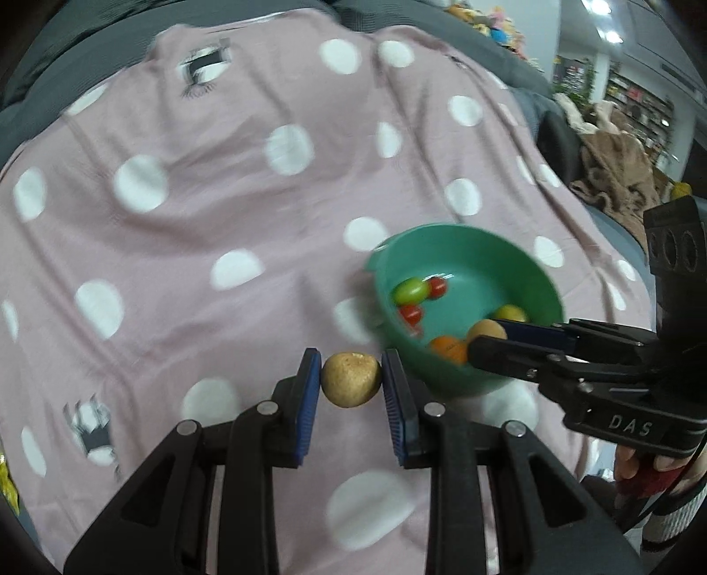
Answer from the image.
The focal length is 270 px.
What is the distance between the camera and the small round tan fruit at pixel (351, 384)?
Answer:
108 mm.
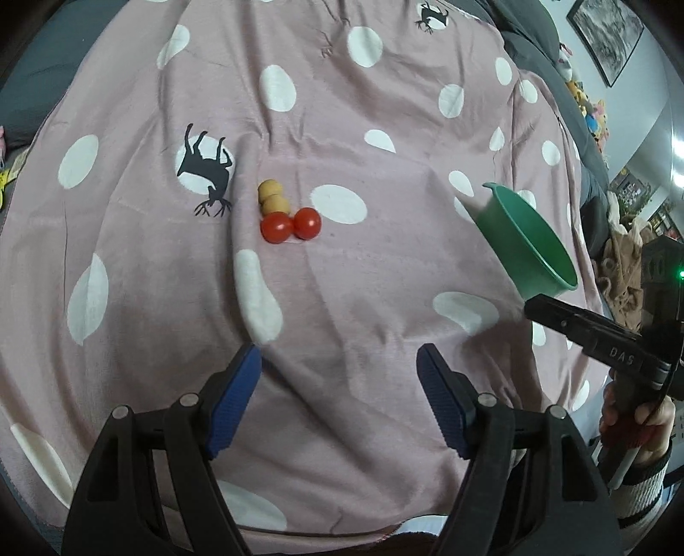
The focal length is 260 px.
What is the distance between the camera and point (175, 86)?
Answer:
182 mm.
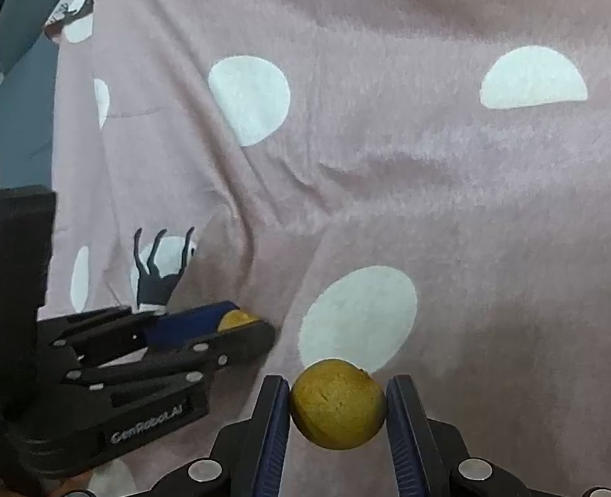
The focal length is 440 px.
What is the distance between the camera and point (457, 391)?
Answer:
164 mm.
